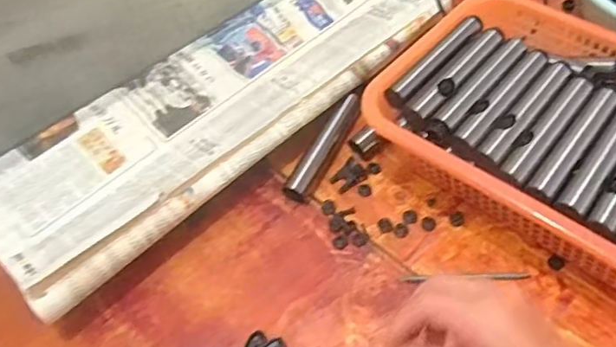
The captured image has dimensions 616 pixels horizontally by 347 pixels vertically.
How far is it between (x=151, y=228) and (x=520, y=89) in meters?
0.360

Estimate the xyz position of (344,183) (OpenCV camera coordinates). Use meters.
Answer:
(0.041, 0.009, 0.589)

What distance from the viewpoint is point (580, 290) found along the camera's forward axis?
479mm

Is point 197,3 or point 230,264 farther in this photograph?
point 197,3

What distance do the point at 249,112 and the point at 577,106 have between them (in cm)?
34.2

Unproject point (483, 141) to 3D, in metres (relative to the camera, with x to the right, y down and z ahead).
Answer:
(0.155, -0.028, 0.474)

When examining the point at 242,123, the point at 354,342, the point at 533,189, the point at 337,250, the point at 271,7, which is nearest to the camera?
the point at 533,189

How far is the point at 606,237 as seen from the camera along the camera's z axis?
1.323ft

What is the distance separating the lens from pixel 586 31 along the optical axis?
558 millimetres

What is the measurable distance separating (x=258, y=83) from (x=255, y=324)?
27.5 centimetres

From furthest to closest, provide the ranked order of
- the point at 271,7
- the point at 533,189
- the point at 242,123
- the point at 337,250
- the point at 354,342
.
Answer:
the point at 271,7 > the point at 242,123 > the point at 337,250 > the point at 354,342 > the point at 533,189

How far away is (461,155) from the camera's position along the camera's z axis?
0.485 meters

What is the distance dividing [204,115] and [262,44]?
0.368 ft

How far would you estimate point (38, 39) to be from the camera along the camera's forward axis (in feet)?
1.859

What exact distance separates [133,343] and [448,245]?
28.5 centimetres

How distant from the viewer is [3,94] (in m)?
0.578

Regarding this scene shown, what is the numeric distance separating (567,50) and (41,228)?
0.556m

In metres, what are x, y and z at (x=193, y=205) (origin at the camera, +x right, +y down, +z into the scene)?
(-0.101, 0.028, 0.552)

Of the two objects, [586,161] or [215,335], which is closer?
[586,161]

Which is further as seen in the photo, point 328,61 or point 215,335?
point 328,61

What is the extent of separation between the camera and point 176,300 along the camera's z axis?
541mm

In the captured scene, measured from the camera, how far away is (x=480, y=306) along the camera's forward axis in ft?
1.079

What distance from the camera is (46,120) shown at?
62.0cm
